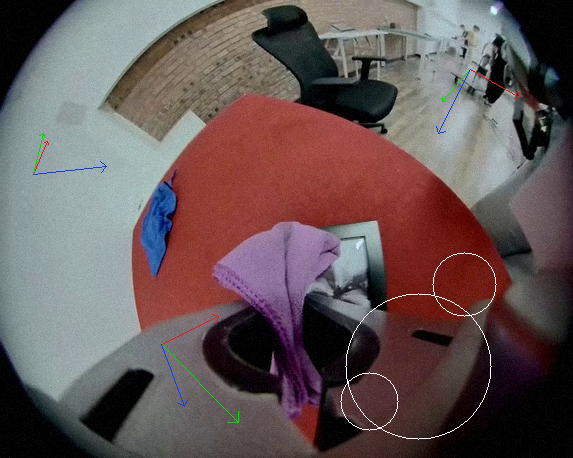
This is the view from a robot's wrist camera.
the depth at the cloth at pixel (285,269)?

9.9 cm

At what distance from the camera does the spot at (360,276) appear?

11.9 cm

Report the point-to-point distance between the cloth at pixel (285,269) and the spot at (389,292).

11.1 cm

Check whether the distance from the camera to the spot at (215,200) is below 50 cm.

yes

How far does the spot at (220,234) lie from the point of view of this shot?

20.8 cm

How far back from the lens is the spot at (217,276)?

8.4 cm

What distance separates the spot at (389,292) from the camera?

11.0 cm

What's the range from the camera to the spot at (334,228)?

14.0 cm

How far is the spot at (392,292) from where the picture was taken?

10.9 cm

